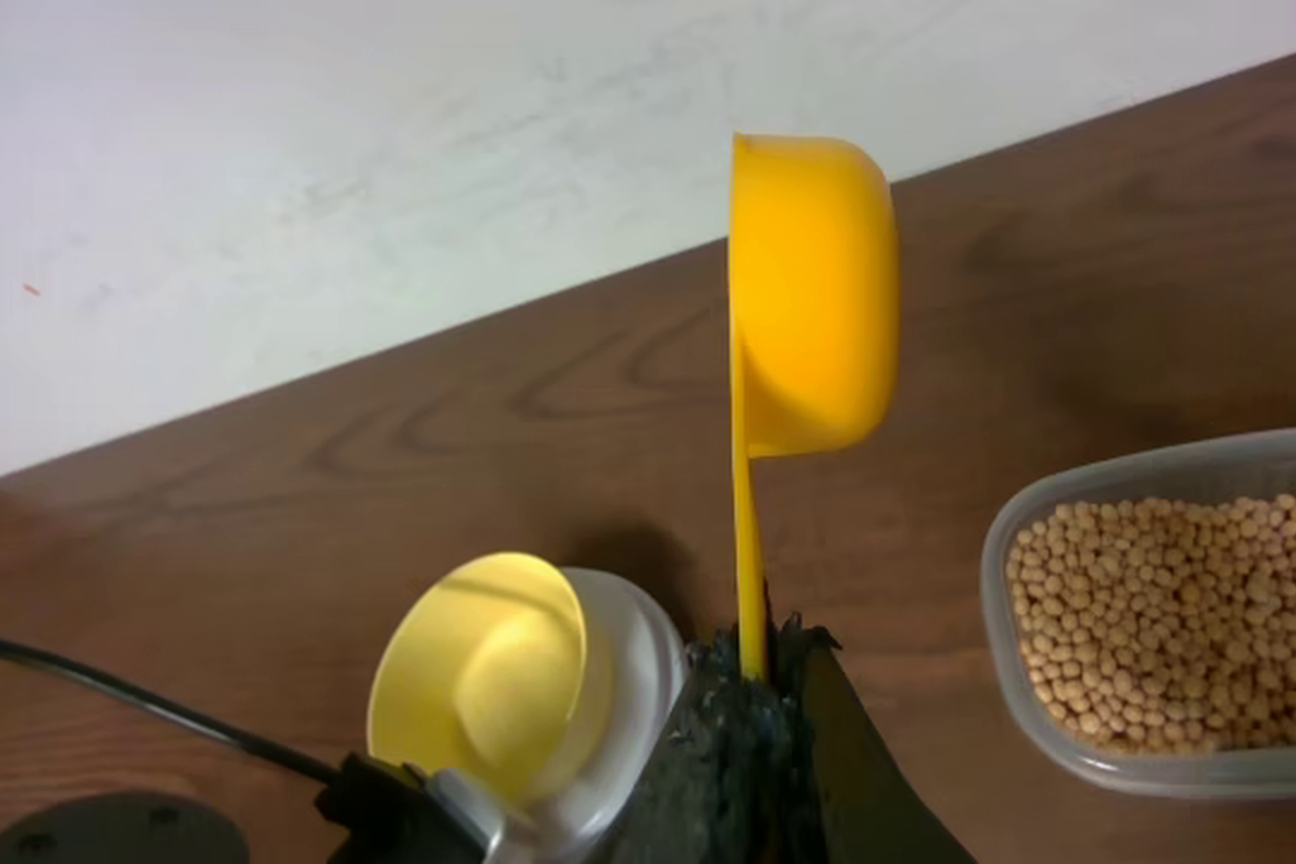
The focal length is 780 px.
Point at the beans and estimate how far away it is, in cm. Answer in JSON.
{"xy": [1230, 610], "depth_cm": 28.2}
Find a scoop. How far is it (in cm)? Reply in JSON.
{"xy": [807, 286], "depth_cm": 10.7}
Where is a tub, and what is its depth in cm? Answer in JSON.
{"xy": [1251, 766], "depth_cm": 24.0}
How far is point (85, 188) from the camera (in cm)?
53.7
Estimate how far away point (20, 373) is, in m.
0.689
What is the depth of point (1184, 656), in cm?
27.4
